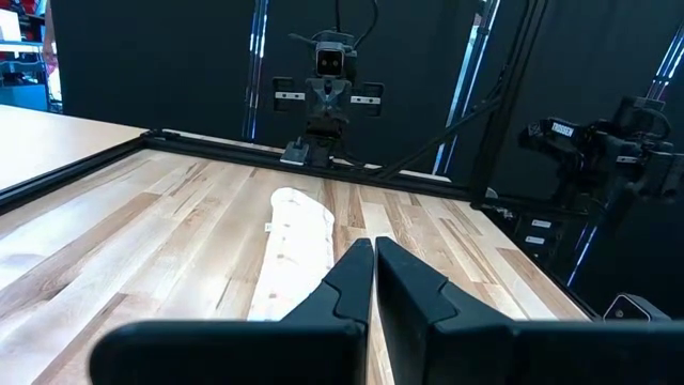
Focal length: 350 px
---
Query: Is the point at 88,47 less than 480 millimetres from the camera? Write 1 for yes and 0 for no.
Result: 0
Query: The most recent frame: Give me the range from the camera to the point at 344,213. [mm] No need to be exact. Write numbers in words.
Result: six hundred twelve millimetres
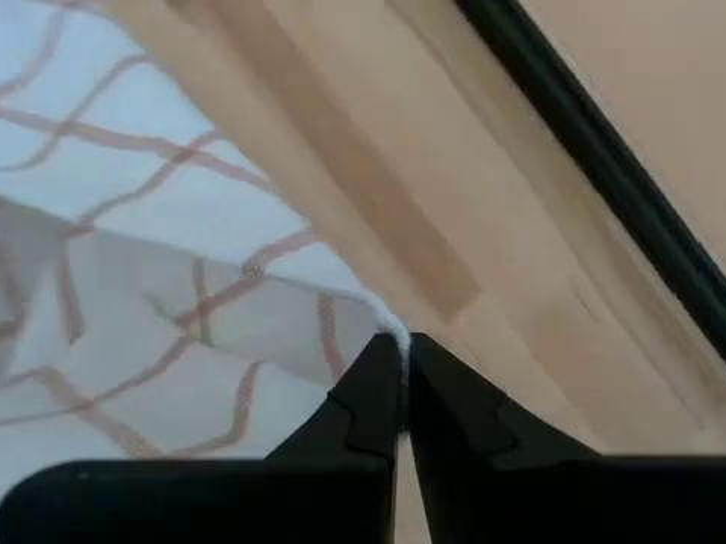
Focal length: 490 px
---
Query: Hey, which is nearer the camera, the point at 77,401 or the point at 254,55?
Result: the point at 77,401
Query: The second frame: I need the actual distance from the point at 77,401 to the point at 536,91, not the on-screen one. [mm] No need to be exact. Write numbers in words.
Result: three hundred ten millimetres
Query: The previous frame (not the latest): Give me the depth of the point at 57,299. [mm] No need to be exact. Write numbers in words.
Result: three hundred millimetres
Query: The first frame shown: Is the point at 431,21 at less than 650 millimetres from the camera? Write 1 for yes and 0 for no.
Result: 0
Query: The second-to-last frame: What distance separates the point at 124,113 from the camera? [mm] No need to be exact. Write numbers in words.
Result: one thousand one hundred seven millimetres
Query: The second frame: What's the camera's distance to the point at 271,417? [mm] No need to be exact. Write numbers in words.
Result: two hundred thirty-three millimetres
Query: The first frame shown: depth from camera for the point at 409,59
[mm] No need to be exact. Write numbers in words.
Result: one thousand fifty-three millimetres
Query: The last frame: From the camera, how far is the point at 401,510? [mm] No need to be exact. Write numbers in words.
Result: two hundred seventy-five millimetres
